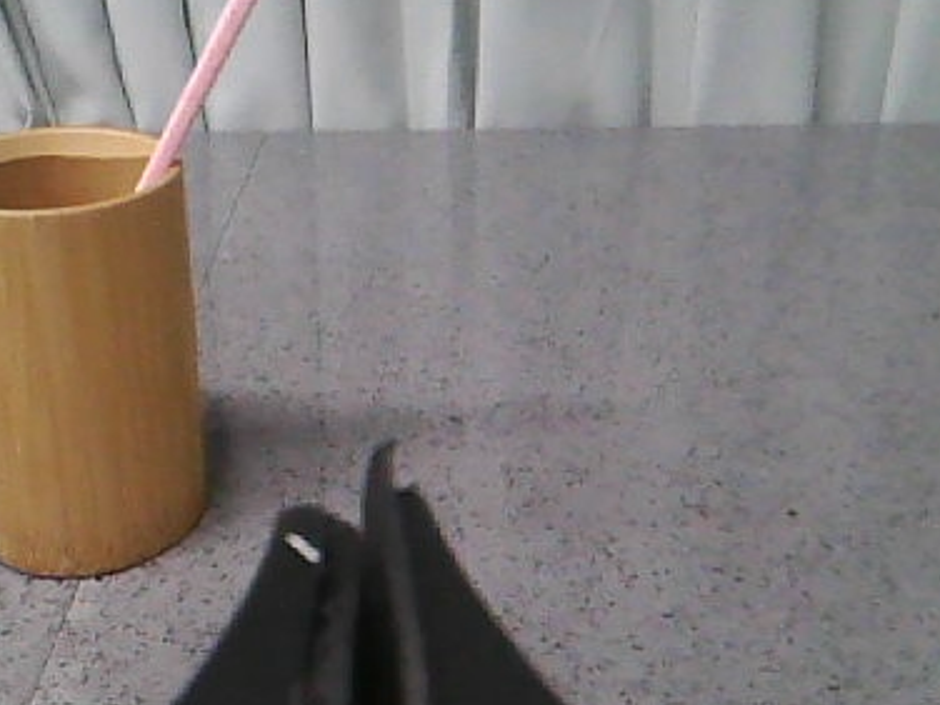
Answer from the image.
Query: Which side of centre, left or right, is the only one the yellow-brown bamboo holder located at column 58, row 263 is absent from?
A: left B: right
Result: B
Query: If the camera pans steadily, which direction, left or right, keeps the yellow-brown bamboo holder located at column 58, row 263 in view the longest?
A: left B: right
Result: A
